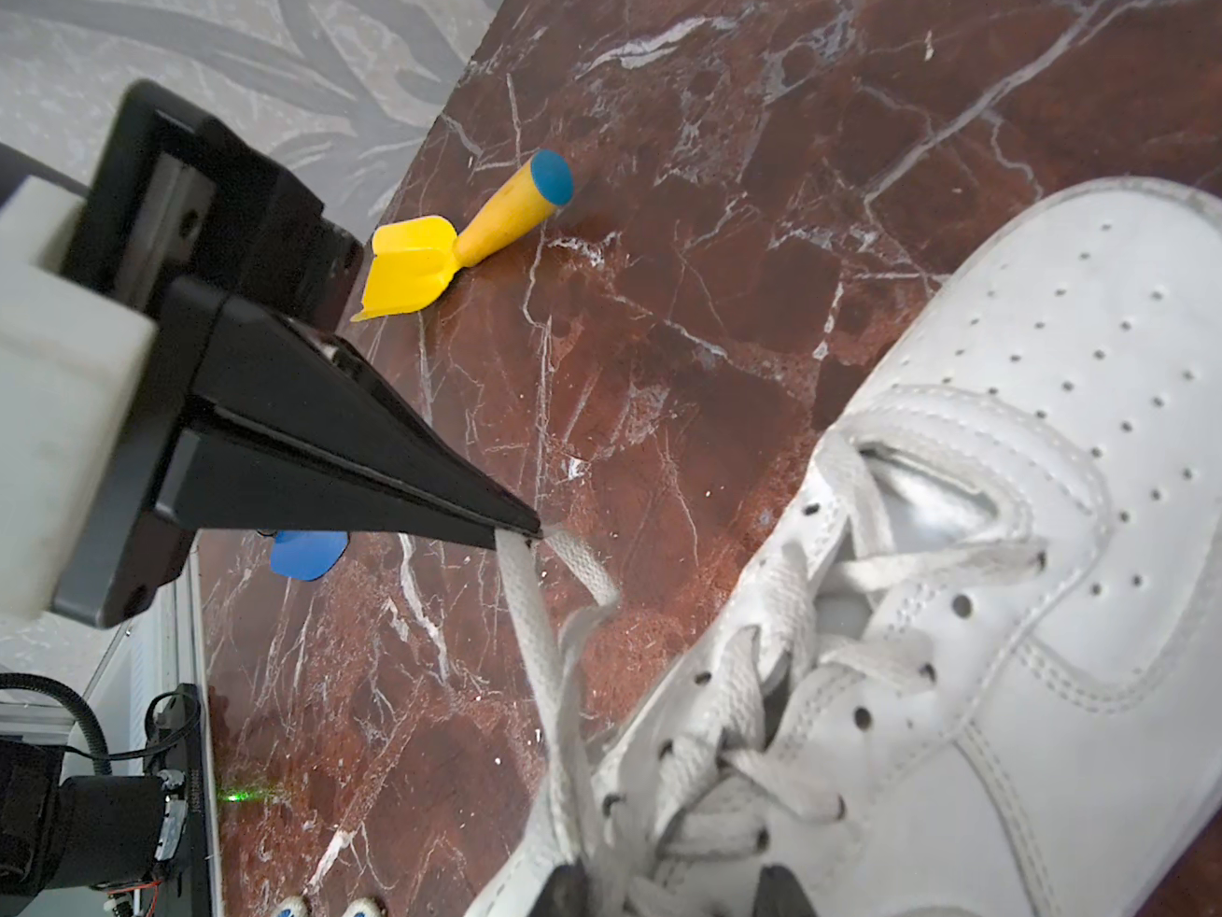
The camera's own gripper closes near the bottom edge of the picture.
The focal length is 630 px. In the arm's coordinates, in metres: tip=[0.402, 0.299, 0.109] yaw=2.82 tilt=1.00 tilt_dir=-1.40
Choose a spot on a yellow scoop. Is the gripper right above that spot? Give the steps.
Yellow scoop: pixel (422, 251)
Where the gripper would land: (657, 895)
Error right in the picture ≈ -0.256 m
Error up in the picture ≈ 0.327 m
Picture right, in the arm's axes = (cos(yaw), sin(yaw)) = (cos(2.82), sin(2.82)) = (-0.949, 0.316)
Picture up, in the arm's axes = (-sin(yaw), cos(yaw)) = (-0.316, -0.949)
Move = error right · picture right + error up · picture up = -0.256 · (-0.949, 0.316) + 0.327 · (-0.316, -0.949) = (0.140, -0.391) m
New position = tip + move = (0.402, 0.299) + (0.140, -0.391) = (0.542, -0.092) m
Distance to move = √(0.140² + (-0.391)²) = 0.415 m
Lined up (within 0.02 m)? 0.415 ≥ 0.02, so no
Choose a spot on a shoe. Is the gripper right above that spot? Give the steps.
Shoe: pixel (963, 713)
Where the gripper would land: (657, 895)
Error right in the picture ≈ 0.040 m
Error up in the picture ≈ 0.024 m
Picture right, in the arm's axes = (cos(yaw), sin(yaw)) = (cos(2.82), sin(2.82)) = (-0.949, 0.316)
Picture up, in the arm's axes = (-sin(yaw), cos(yaw)) = (-0.316, -0.949)
Move = error right · picture right + error up · picture up = 0.040 · (-0.949, 0.316) + 0.024 · (-0.316, -0.949) = (-0.046, -0.010) m
New position = tip + move = (0.402, 0.299) + (-0.046, -0.010) = (0.356, 0.289) m
Distance to move = √((-0.046)² + (-0.010)²) = 0.047 m
Lined up (within 0.02 m)? 0.047 ≥ 0.02, so no
